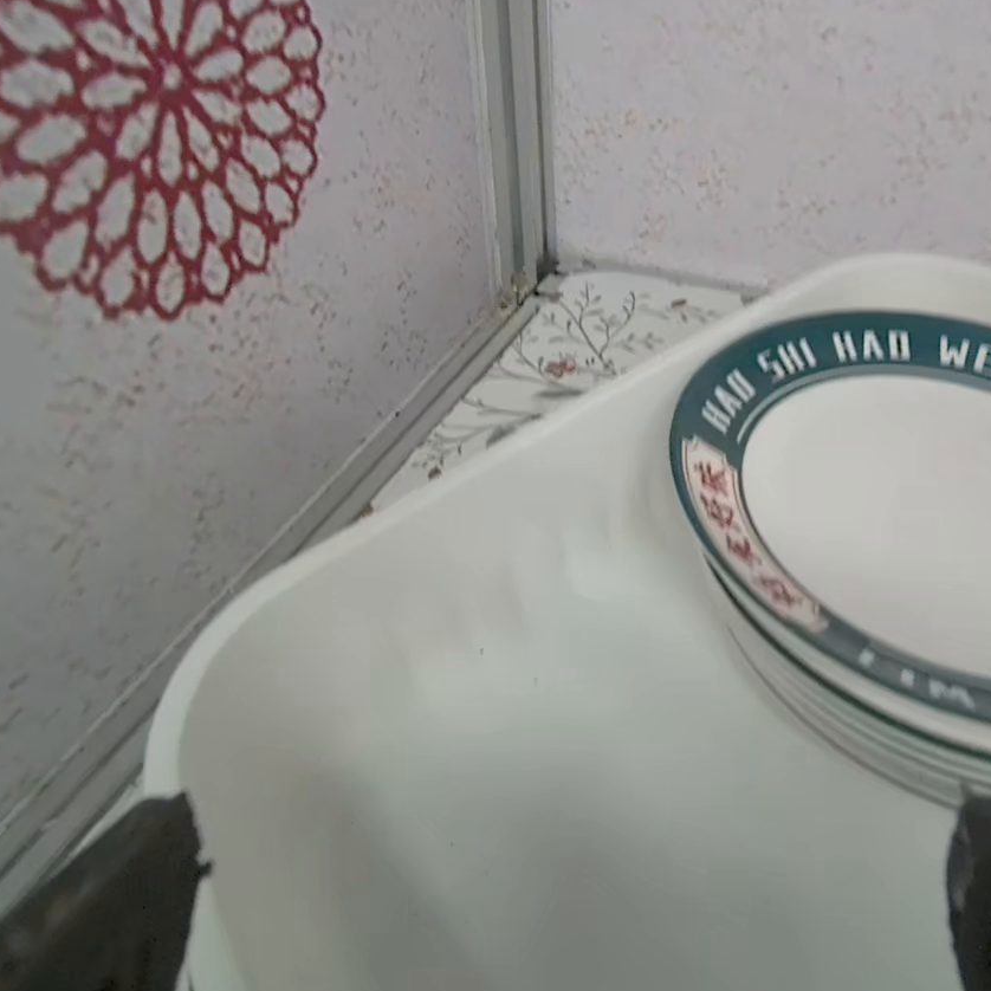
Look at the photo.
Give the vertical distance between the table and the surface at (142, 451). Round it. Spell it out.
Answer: Four centimetres.
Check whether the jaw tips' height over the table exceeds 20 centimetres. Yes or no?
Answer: No.
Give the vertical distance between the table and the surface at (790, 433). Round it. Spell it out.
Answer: Five centimetres.
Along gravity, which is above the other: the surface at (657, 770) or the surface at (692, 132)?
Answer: The surface at (692, 132).
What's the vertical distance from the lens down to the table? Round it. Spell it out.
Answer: Twenty-three centimetres.
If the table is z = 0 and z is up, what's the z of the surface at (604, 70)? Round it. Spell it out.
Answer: Eleven centimetres.
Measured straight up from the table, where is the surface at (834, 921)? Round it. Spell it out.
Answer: Zero centimetres.
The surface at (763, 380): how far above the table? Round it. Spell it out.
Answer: Six centimetres.
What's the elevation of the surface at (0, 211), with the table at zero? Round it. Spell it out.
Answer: Fourteen centimetres.
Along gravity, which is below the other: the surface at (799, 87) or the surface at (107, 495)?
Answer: The surface at (107, 495).
